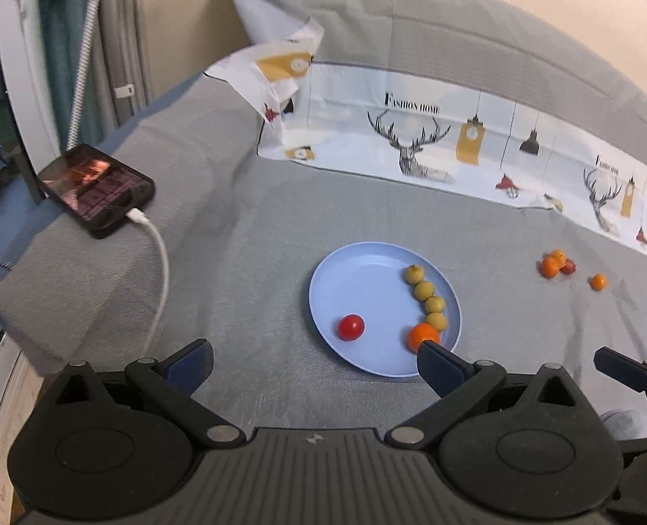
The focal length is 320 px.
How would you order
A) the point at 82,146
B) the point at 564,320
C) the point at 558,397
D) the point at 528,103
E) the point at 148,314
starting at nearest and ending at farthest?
the point at 558,397
the point at 148,314
the point at 82,146
the point at 564,320
the point at 528,103

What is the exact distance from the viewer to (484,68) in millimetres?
521

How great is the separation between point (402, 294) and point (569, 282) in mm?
366

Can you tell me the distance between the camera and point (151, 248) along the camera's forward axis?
237mm

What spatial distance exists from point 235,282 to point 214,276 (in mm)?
30

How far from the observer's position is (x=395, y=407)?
0.30 metres

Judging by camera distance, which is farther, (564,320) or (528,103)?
(528,103)

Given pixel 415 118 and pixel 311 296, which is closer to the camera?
pixel 311 296

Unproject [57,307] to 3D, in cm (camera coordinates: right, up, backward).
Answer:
(-19.6, -3.3, -16.8)

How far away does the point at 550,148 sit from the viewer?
0.59 m

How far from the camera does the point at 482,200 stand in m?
0.58

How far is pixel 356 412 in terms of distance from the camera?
0.978ft

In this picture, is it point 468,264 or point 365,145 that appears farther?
point 365,145

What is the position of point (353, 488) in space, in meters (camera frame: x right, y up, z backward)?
(0.005, -0.038, -0.043)

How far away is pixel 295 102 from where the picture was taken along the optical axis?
614mm

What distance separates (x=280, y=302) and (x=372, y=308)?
4.43 inches

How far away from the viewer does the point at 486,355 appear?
35.5cm

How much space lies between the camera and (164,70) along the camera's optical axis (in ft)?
2.45

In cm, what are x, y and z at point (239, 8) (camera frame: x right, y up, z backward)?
(-17.1, 53.2, -47.7)

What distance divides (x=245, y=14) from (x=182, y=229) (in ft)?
1.69

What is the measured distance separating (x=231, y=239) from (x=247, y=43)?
2.030ft

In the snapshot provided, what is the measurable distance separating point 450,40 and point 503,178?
0.34 meters

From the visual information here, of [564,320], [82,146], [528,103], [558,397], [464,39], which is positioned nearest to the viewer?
[558,397]
